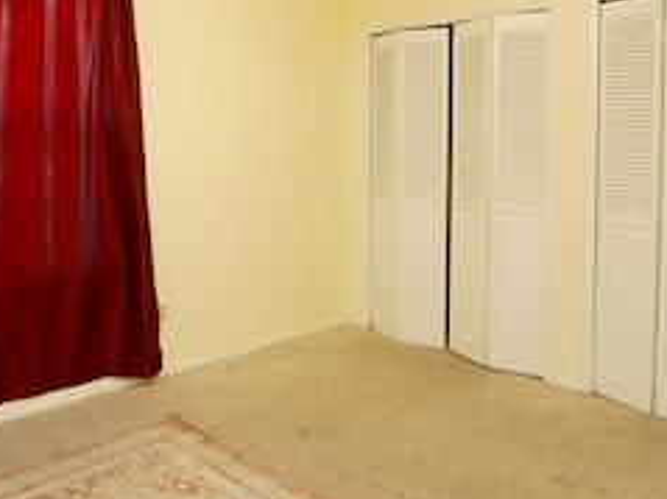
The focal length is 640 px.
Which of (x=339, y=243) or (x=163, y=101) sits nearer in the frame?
(x=163, y=101)

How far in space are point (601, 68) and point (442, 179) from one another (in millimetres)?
1138

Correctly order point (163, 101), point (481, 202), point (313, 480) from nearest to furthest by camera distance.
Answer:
1. point (313, 480)
2. point (163, 101)
3. point (481, 202)

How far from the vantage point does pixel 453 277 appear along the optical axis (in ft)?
14.0

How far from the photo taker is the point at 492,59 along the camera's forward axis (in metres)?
3.77

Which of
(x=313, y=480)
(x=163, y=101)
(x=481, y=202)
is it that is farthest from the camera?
(x=481, y=202)

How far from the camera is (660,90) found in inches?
130

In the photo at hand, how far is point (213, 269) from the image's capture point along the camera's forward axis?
12.6 ft

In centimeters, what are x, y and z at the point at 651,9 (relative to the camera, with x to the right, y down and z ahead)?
(152, -121, 324)

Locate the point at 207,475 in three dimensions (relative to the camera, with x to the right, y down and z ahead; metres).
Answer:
(-0.53, 0.85, 2.67)

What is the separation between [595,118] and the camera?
3.51m

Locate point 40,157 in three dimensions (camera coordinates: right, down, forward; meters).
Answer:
(-1.39, -0.44, 2.82)

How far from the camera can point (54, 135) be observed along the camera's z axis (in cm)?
285

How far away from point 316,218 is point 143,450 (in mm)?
2088

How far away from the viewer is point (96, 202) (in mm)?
3107

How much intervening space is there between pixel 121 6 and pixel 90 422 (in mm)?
2022

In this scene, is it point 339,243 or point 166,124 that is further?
point 339,243

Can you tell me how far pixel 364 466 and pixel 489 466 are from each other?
51 cm

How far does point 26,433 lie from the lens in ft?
9.47

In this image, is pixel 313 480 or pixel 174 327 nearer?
pixel 313 480

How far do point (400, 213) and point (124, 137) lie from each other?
79.1 inches

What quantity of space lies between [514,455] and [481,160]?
1699 mm

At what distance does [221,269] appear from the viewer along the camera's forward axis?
389 cm
